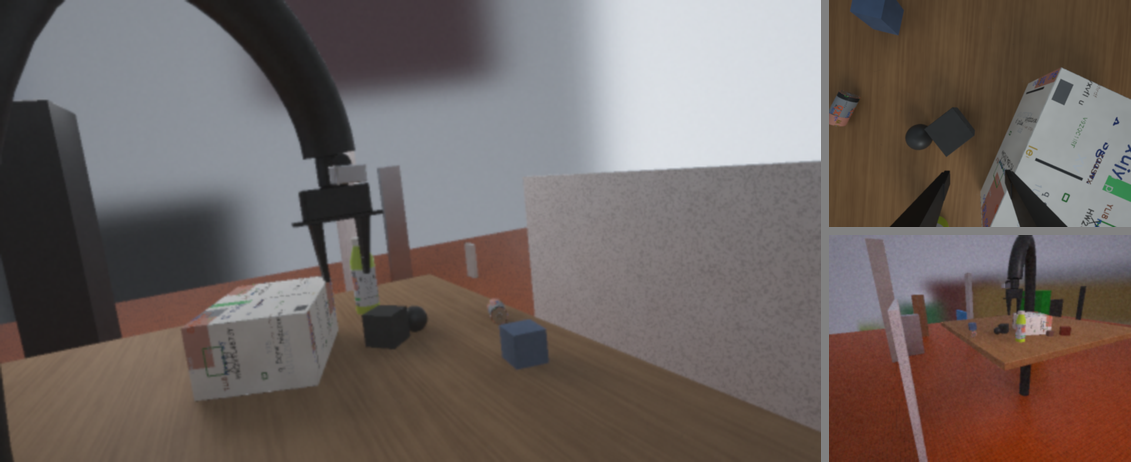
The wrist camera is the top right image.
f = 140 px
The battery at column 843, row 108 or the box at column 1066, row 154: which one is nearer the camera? box
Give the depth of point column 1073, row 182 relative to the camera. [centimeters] 14.6
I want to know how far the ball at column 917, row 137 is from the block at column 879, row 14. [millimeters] 174
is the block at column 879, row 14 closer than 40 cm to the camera Yep.
